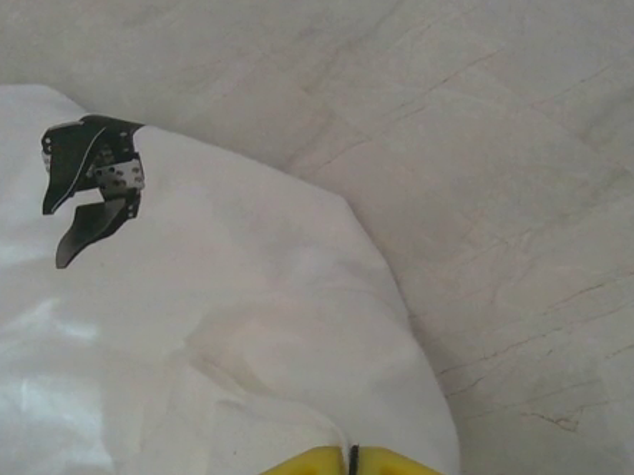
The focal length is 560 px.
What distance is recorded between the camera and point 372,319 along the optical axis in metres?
0.222

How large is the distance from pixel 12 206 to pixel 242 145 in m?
0.130

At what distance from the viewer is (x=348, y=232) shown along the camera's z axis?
9.98 inches

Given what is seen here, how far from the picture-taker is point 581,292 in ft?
0.720

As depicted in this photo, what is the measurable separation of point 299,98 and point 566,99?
0.427 feet

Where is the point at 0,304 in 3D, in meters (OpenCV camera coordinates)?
(-0.165, 0.035, 0.298)

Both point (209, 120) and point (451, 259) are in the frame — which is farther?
point (209, 120)

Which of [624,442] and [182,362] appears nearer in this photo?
[624,442]

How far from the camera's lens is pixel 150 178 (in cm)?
28.1

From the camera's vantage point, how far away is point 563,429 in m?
0.209

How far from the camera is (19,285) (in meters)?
0.296

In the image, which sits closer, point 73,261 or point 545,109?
point 545,109

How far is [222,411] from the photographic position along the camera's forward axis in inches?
8.51

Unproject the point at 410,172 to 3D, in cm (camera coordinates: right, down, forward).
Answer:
(4.3, -3.0, 26.2)

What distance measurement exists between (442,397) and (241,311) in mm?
92

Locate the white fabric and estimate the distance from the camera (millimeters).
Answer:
(175, 382), 243 millimeters

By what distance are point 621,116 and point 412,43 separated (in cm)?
10.4

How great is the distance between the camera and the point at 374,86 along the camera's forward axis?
0.282 meters
